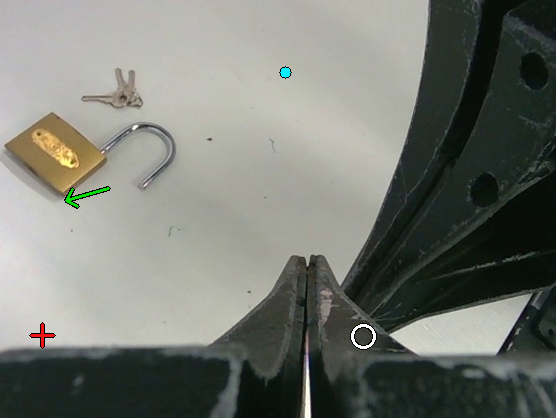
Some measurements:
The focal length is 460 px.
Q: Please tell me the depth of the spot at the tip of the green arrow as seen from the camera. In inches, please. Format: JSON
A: {"answer_in": 16.3}
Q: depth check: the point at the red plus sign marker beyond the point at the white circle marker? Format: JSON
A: {"answer": true}
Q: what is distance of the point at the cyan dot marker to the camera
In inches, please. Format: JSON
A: {"answer_in": 20.2}
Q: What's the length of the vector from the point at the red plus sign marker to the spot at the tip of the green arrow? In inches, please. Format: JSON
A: {"answer_in": 4.5}
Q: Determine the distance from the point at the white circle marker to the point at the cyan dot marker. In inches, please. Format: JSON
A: {"answer_in": 18.3}
